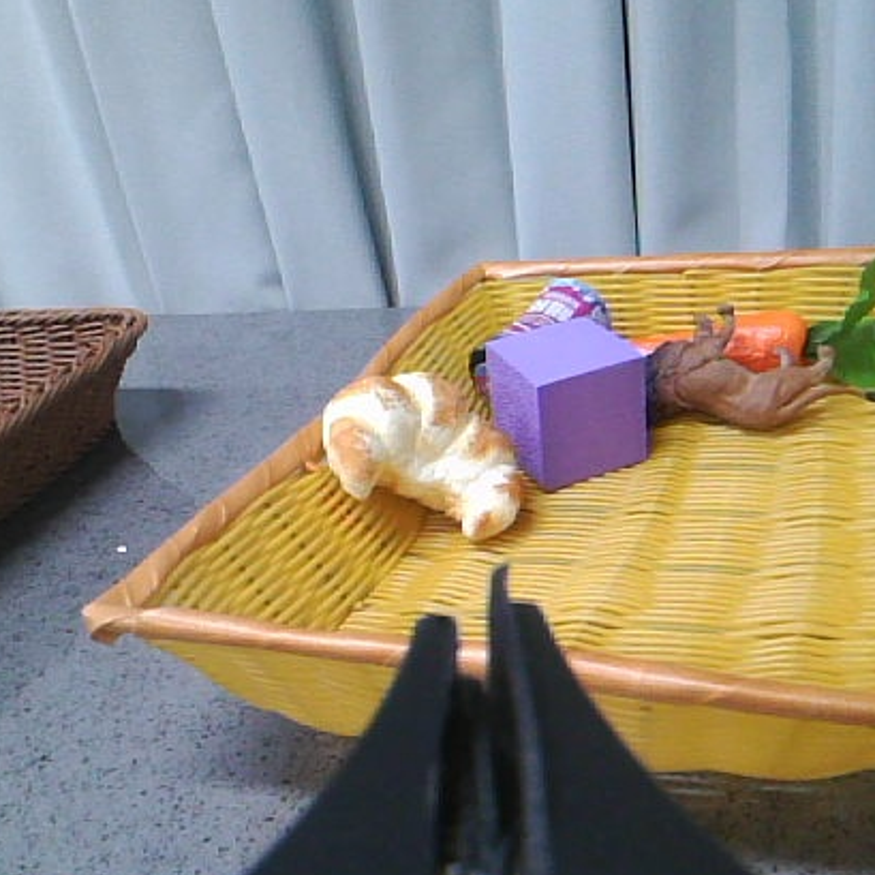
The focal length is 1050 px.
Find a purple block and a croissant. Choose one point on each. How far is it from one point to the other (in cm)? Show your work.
Purple block: pixel (565, 379), depth ≈ 49.0 cm
Croissant: pixel (405, 433), depth ≈ 46.6 cm
Gap in the image plane ≈ 7.7 cm
Depth gap = 49.0 − 46.6 = 2.4 cm
Straight-line distance = √(gap in the image plane² + depth gap²) = √(7.7² + 2.4²) = 8.1 cm
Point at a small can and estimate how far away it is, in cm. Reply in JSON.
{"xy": [565, 300], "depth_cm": 58.4}
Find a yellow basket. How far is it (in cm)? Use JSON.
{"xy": [822, 597], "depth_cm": 40.7}
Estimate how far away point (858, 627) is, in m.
0.39
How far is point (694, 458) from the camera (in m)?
0.53
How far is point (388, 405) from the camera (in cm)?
46.6
